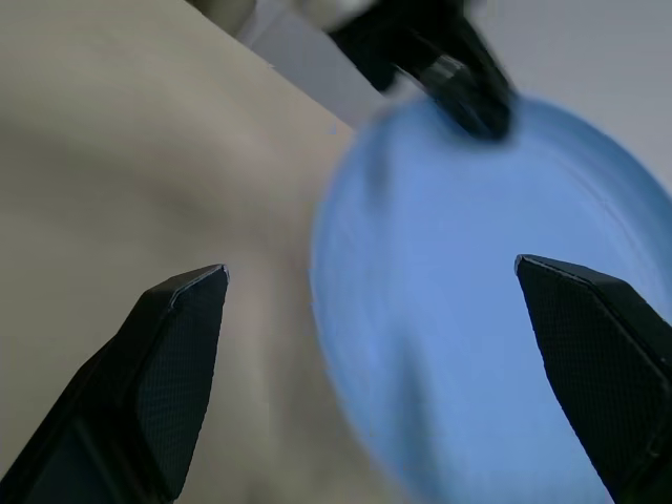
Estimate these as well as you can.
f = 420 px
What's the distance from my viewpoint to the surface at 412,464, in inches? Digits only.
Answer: 5.4
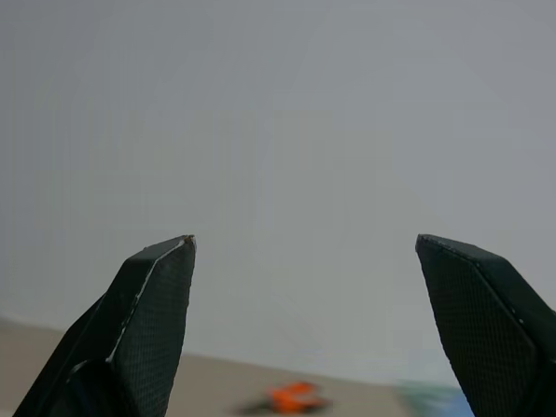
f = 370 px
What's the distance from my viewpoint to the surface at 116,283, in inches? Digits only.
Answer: 2.7
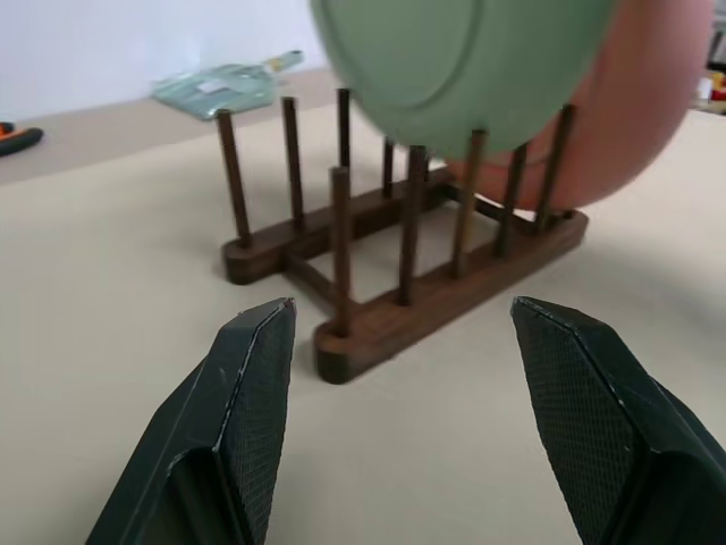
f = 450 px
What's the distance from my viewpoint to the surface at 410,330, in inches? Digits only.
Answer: 8.7
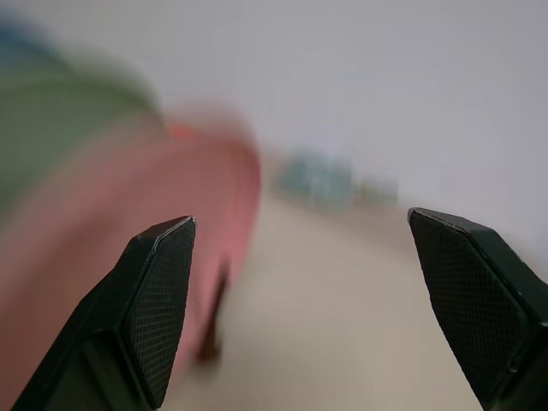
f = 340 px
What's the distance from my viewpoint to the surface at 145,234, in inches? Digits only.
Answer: 3.2
